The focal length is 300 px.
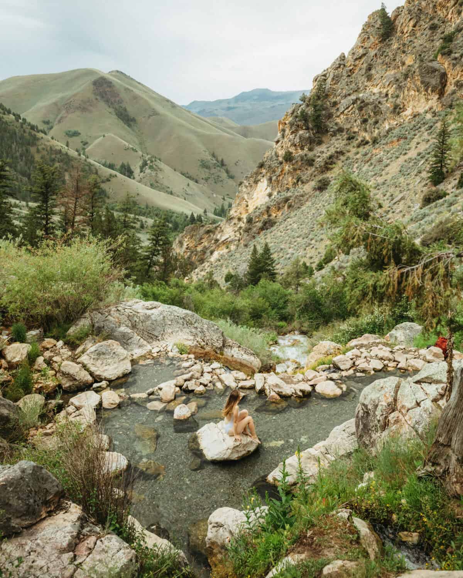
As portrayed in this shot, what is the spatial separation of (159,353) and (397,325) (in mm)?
8676

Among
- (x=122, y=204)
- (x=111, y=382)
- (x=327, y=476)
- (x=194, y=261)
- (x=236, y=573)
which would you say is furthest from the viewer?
(x=194, y=261)

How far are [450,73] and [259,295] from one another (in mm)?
37457

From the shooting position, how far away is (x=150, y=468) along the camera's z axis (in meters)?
5.22

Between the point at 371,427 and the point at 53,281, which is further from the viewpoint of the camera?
the point at 53,281

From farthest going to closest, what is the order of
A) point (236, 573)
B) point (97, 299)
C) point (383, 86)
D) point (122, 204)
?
point (383, 86), point (122, 204), point (97, 299), point (236, 573)

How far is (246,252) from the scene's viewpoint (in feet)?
149

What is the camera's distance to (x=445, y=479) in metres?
2.76

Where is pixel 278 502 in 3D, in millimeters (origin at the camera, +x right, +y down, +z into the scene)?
(471, 2145, 3041)

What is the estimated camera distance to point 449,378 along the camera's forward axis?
3672 millimetres

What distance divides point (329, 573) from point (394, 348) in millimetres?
8848

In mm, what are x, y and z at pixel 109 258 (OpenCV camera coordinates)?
(-4332, -1088, 10742)

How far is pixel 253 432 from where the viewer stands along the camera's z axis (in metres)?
5.79

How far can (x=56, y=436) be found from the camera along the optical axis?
15.5ft

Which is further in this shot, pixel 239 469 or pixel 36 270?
pixel 36 270

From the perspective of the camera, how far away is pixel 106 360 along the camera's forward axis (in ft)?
27.8

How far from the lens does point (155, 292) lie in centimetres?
1470

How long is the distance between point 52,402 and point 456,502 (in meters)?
7.12

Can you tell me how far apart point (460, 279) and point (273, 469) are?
4.68m

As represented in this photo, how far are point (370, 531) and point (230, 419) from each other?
3322 mm

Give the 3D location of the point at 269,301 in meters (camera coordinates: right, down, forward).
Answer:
(2.48, 0.81, 19.59)

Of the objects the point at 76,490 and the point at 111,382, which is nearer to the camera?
the point at 76,490

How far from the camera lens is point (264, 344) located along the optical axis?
11945 mm
